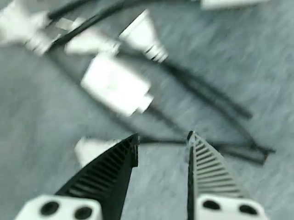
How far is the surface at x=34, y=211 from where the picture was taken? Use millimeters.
About 69 mm.
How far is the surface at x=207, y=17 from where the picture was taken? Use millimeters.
About 164 mm.
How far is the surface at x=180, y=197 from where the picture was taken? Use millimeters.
About 221 mm.
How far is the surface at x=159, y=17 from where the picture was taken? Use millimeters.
About 167 mm.
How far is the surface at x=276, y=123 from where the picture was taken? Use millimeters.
About 186 mm.
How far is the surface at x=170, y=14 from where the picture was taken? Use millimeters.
About 166 mm.
